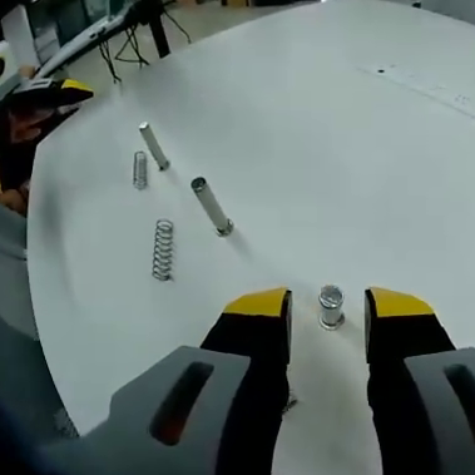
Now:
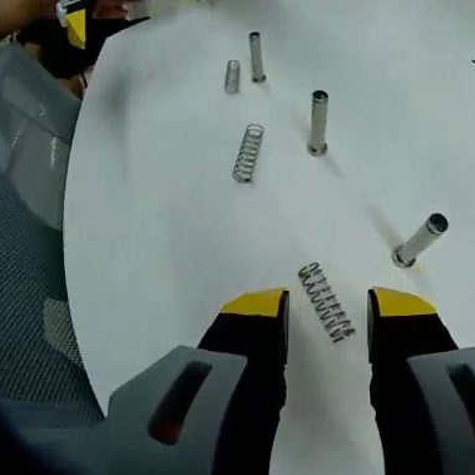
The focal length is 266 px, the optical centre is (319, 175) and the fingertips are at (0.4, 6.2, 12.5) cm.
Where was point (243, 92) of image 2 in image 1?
[152, 184]
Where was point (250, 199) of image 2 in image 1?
[173, 294]
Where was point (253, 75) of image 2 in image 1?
[158, 164]
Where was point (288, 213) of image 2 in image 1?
[209, 301]
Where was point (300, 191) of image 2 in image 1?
[215, 276]
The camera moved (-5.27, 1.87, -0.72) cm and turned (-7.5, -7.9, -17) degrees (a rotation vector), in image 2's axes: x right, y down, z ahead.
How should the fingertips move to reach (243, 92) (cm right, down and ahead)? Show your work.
Match in image 1: (152, 184)
Lens distortion: too large to triangulate
Depth ≈ 26.9 cm
Right of the camera ≈ -8.1 cm
Down from the camera ≈ -9.0 cm
From the fingertips = (right, down, depth) − fingertips = (-8.1, -9.0, 26.9) − (0.4, 6.2, 12.5) = (-8.5, -15.2, 14.4) cm
Would the fingertips close on that exact spot? no
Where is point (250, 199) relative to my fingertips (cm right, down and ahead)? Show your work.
Match in image 1: (173, 294)
Lens distortion: too large to triangulate
Depth ≈ 19.4 cm
Right of the camera ≈ -5.2 cm
Down from the camera ≈ 1.8 cm
From the fingertips = (right, down, depth) − fingertips = (-5.2, 1.8, 19.4) − (0.4, 6.2, 12.5) = (-5.6, -4.4, 6.9) cm
Would the fingertips close on that exact spot? no
